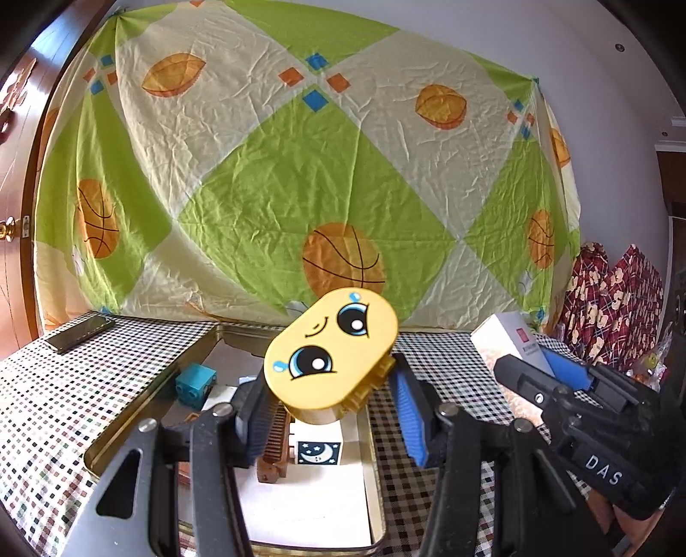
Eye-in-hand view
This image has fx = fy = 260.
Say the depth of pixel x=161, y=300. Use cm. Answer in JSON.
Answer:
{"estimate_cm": 42.5}
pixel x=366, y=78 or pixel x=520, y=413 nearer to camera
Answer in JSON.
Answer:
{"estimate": "pixel x=520, y=413"}
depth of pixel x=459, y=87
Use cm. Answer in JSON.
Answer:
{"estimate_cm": 41.7}
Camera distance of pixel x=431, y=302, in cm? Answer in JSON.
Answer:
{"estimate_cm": 51.3}
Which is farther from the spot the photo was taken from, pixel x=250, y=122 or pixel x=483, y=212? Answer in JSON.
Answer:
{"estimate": "pixel x=483, y=212"}
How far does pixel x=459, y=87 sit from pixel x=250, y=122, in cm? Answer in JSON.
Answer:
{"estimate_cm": 47.7}
